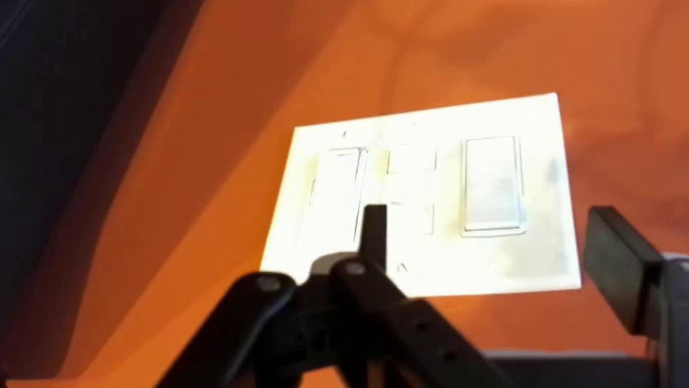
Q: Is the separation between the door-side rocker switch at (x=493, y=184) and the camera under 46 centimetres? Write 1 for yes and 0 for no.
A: 1
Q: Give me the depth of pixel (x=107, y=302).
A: It's roughly 34 centimetres from the lens.
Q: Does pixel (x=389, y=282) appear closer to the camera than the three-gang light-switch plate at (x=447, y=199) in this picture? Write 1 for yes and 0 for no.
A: 1
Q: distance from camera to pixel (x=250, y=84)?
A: Maybe 39 centimetres.
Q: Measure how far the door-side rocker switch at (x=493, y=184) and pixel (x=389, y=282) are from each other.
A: They're about 17 centimetres apart.
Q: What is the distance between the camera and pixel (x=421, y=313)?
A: The camera is 10 centimetres from pixel (x=421, y=313).
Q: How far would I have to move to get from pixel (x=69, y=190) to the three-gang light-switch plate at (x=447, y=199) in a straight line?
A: It's about 25 centimetres.
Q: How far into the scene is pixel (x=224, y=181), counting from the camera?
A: It's roughly 35 centimetres from the lens.
